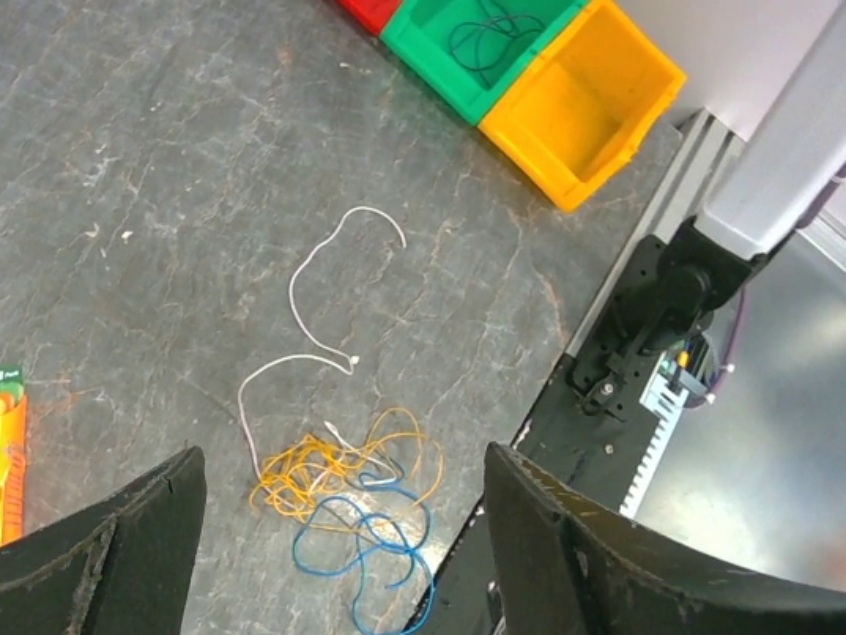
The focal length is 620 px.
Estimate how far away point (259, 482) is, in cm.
45.9
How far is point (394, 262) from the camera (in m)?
0.540
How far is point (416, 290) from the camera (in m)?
0.539
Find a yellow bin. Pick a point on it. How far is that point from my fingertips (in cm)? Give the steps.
Where the fingertips would meet: pixel (341, 460), depth ~ 14.9 cm
Yellow bin: pixel (571, 122), depth ~ 63.9 cm
Forward = object depth - fingertip depth = 63.9 - 14.9 = 49.0 cm
Right of the fingertips ~ 23.1 cm
Down from the fingertips ~ -28.8 cm
Total distance = sqrt(forward**2 + right**2 + down**2) = sqrt(49.0**2 + 23.1**2 + (-28.8)**2) = 61.4 cm
